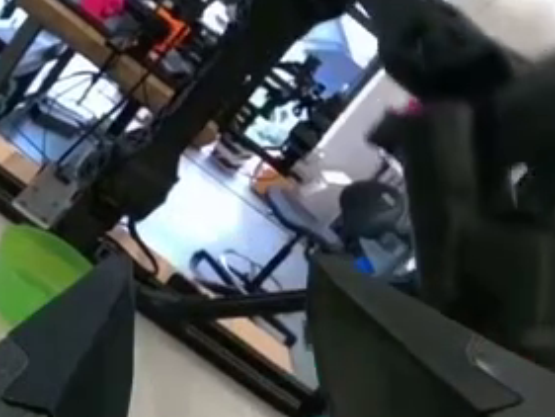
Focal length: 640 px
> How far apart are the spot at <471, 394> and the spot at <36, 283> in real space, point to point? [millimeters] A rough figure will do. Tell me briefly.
Just about 540 mm.
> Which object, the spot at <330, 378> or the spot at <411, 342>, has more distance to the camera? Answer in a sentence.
The spot at <330, 378> is deeper.
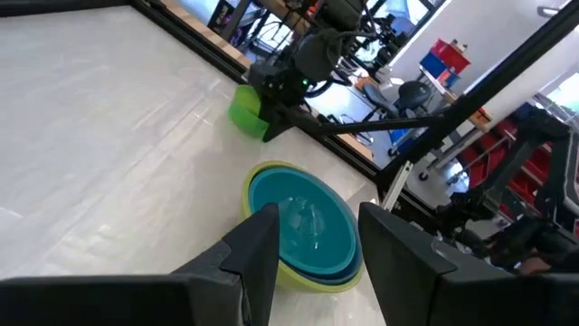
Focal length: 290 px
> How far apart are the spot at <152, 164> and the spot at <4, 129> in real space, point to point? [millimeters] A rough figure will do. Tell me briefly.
Just about 142 mm.
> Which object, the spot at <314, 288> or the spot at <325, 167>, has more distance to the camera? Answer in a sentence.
The spot at <325, 167> is deeper.
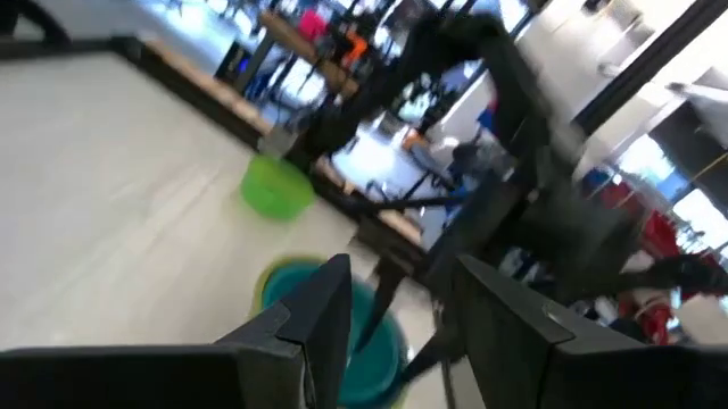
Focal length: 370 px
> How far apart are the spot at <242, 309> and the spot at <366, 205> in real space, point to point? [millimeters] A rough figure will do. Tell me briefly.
Just about 356 mm.
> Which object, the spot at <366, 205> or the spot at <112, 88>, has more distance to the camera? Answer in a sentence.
The spot at <366, 205> is deeper.
